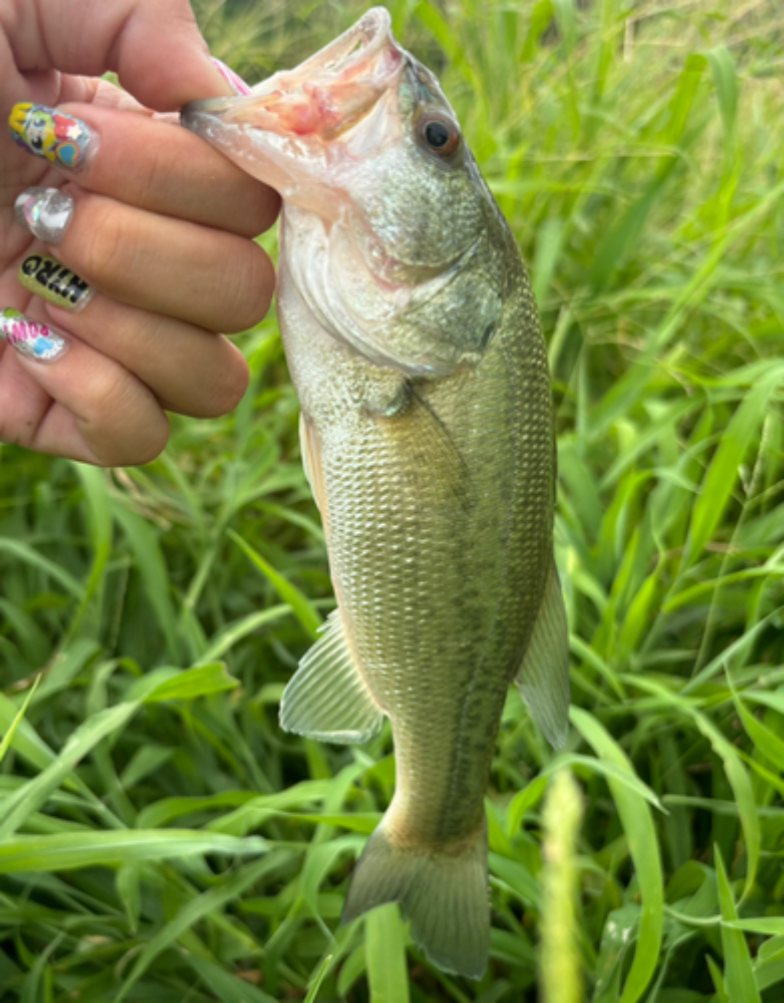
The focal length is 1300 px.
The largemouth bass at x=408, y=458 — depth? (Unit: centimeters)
23.5 cm
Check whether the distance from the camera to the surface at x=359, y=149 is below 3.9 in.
No
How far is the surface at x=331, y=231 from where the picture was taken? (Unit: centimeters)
23.3 cm
